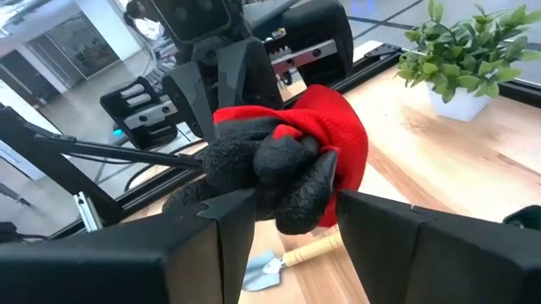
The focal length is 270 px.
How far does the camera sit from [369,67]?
61.5cm

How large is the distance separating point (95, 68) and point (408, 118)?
504.9 centimetres

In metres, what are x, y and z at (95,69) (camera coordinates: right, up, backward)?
(-2.779, 1.326, -4.321)

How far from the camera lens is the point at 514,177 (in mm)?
320

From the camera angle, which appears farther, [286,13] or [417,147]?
[417,147]

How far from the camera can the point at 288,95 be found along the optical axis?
2.295 ft

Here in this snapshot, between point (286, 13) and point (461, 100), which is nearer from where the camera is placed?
point (286, 13)

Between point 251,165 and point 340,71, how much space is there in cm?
13.8

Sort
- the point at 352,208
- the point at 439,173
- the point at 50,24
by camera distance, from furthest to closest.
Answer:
the point at 50,24 → the point at 439,173 → the point at 352,208

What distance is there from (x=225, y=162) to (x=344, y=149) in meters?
0.050

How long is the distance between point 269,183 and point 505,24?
1.336ft

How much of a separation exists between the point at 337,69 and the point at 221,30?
92mm

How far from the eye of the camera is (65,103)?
4.224m

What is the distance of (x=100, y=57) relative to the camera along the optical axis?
4.278 m

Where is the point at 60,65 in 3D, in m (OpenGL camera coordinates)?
(-3.168, 1.320, -4.092)

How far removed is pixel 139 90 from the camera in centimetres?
20.7

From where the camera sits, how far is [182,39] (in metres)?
0.198

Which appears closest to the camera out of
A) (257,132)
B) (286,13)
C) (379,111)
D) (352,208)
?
(352,208)

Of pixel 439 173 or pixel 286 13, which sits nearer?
pixel 286 13

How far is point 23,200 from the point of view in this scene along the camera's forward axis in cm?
323.7

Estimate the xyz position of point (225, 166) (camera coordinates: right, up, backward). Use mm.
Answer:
(-18, -5, -108)

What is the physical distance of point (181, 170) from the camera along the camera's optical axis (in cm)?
63.1

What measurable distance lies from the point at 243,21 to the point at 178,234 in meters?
0.193
